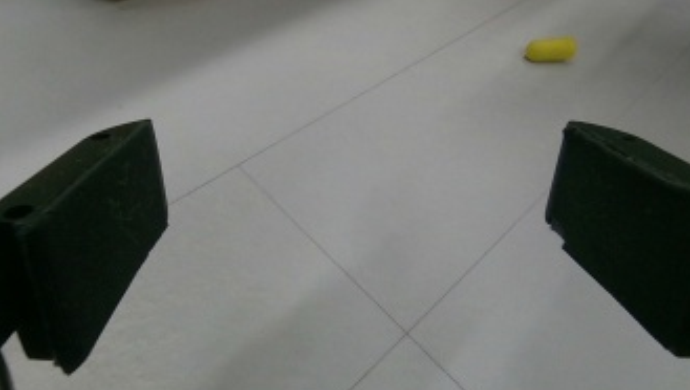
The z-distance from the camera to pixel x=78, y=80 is 204mm.
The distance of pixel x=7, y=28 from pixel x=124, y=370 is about 196mm.
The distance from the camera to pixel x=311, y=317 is 149mm.
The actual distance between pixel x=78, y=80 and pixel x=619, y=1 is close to 335mm.
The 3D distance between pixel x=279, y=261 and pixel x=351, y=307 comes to 30mm.
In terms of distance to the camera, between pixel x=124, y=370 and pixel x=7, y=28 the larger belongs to pixel x=7, y=28.
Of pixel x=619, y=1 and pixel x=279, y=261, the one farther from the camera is pixel x=619, y=1.
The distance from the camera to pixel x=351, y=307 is 153mm.
